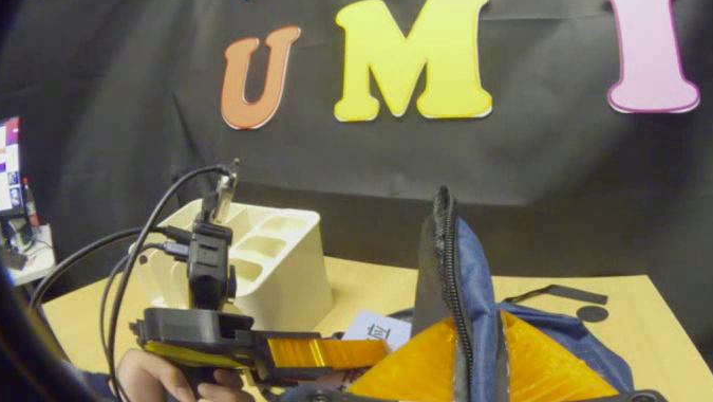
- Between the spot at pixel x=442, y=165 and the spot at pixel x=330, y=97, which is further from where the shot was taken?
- the spot at pixel x=330, y=97
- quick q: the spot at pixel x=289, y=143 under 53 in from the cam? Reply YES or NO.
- YES
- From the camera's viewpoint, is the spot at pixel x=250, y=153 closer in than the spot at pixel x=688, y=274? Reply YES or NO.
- NO
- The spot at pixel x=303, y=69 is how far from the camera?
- 31.9 in
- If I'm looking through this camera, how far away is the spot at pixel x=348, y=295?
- 26.0 in
